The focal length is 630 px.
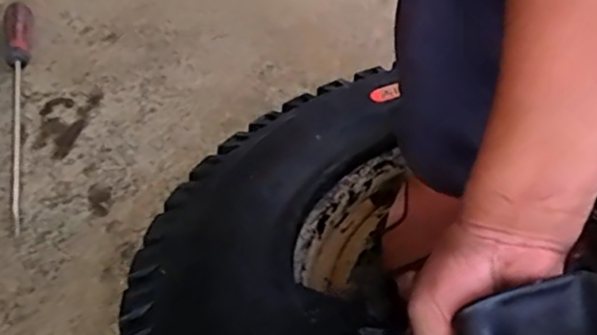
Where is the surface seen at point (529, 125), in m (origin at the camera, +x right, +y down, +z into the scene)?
(0.118, -0.022, 0.323)

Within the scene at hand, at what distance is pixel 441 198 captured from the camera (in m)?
0.458

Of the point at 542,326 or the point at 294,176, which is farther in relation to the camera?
the point at 294,176

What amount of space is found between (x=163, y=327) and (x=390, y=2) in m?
0.660

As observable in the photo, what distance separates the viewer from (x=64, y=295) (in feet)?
2.078

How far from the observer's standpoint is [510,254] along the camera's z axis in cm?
36.1

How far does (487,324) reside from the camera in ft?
1.118

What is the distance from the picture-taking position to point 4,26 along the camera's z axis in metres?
0.895

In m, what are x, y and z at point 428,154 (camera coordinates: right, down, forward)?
(0.097, -0.010, 0.472)

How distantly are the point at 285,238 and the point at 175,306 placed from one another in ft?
0.320

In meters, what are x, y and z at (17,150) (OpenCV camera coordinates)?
(-0.341, -0.021, 0.774)

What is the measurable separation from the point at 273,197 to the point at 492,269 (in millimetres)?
197

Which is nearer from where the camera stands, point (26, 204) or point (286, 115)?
point (286, 115)

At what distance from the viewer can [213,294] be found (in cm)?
42.8

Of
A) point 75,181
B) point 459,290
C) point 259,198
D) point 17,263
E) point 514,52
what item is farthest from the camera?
point 75,181

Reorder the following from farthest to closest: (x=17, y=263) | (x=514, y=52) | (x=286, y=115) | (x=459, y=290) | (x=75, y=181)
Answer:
1. (x=75, y=181)
2. (x=17, y=263)
3. (x=286, y=115)
4. (x=459, y=290)
5. (x=514, y=52)

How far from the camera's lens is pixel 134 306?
436mm

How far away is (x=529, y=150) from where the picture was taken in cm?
32.8

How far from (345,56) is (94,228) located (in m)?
0.386

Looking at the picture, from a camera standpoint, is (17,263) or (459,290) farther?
(17,263)

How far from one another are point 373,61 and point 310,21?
0.435ft

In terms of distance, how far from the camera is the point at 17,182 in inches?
28.83

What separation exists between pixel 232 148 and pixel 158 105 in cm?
26.2
